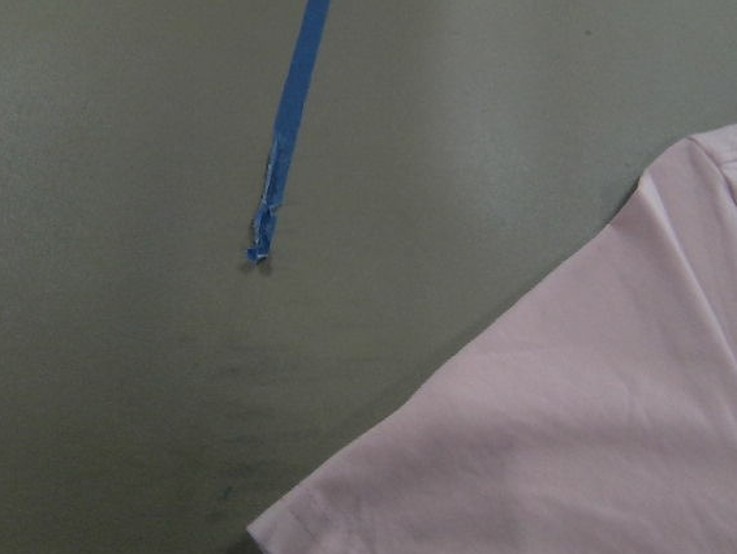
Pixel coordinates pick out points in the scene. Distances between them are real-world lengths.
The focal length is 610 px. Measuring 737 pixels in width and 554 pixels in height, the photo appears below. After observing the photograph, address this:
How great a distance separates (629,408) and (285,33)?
7.95 inches

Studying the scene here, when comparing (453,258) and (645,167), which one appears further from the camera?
(645,167)

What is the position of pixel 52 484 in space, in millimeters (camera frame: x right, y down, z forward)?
(-94, 62, 181)

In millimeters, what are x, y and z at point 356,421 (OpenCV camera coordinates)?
(-4, 46, 193)

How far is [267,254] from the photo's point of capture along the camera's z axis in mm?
217

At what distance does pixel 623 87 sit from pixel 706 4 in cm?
7.2

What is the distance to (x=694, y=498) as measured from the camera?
186 mm

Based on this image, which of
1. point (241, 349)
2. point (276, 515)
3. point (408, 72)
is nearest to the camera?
point (276, 515)

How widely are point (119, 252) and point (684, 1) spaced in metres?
0.272

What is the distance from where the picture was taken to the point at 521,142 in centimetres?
24.3

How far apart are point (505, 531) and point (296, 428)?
71mm

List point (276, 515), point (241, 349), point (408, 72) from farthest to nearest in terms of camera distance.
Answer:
point (408, 72), point (241, 349), point (276, 515)

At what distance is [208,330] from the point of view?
0.204 metres

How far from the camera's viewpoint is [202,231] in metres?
0.220

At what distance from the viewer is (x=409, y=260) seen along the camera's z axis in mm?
218

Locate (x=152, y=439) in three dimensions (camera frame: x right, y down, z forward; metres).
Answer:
(-0.067, 0.050, 0.188)

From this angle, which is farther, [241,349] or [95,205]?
[95,205]

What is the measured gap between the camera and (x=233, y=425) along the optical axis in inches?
7.50

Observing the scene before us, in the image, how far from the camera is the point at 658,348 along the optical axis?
0.677 ft

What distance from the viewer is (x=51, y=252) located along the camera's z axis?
21.4cm

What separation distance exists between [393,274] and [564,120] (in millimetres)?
101

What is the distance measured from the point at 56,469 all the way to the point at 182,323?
57 mm

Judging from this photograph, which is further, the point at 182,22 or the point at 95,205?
the point at 182,22
